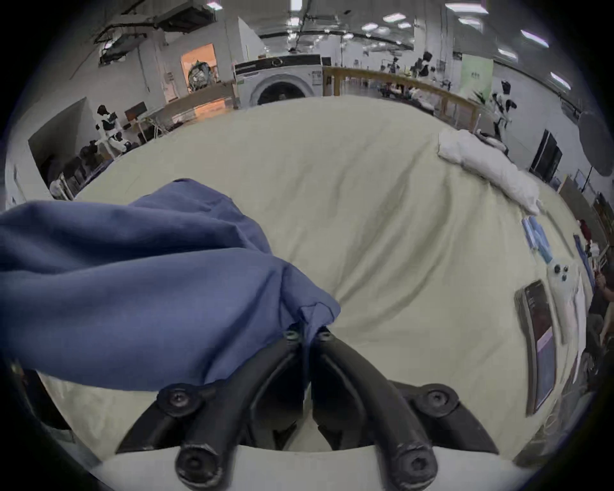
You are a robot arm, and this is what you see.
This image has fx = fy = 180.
[request] Need the camera-distance difference: the point at (414,181) minus the point at (397,325).
[reply] 0.095 m
[request] Camera distance of the point at (464,232)?
[reply] 0.160 m
[request] How far away from the viewer does the point at (329,238) sit?
[reply] 0.169 m
[request] Who is nearer to the camera, the point at (404,333) or the point at (410,204)?
[reply] the point at (404,333)
[request] Please tell me the depth of the point at (343,317) as seen from the camera.
[reply] 0.126 m
[request] Now find how far the point at (343,317) is from the point at (410,204).
[reply] 0.152 m
[request] The point at (414,181) from the point at (329,238), distance?
[reply] 0.158 m
